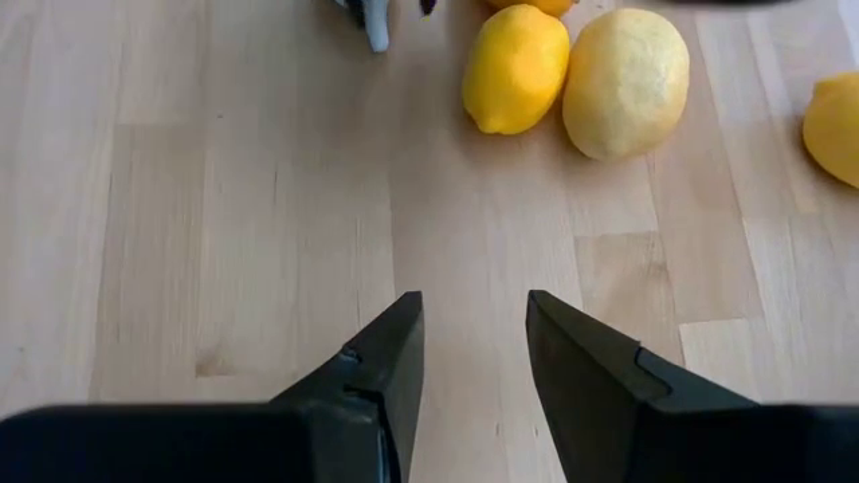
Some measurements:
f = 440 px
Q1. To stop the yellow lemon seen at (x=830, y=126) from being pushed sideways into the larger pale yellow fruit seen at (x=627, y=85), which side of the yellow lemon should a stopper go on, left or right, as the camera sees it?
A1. left

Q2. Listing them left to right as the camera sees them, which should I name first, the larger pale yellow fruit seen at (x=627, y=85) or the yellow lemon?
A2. the larger pale yellow fruit

